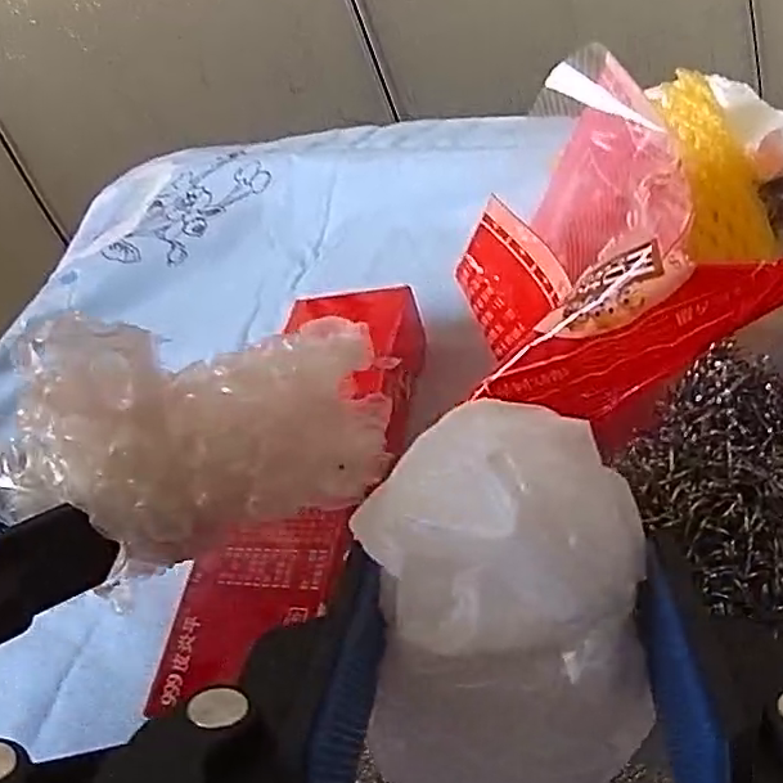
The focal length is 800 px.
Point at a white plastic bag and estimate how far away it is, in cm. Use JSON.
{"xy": [509, 523], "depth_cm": 10.4}
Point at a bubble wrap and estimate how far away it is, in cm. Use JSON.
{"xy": [201, 433], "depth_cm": 13.0}
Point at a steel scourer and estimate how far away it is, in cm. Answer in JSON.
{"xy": [734, 498], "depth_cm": 14.4}
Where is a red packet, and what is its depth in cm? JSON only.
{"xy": [612, 305], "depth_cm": 16.4}
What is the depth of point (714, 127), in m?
0.22
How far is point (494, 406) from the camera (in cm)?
12.1
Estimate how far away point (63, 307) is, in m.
0.32
